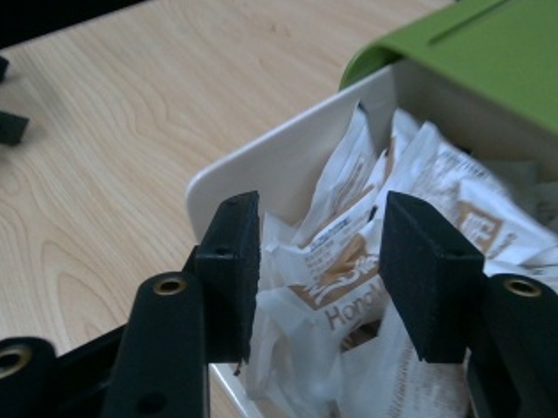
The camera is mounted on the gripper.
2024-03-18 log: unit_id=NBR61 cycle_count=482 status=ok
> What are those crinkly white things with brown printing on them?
They are small wrapped packets, probably of snacks or some other food.
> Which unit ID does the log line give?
The unit ID is NBR61.
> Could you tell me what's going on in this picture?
Two black gripper fingers reach over a white container filled with small printed packets. The container sits on a pale wood-grain surface, and a green piece that looks like a lid is at the upper right.
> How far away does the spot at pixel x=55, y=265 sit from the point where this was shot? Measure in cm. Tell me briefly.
22.9 cm from the camera.
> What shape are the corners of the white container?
The corner in view is smoothly rounded.
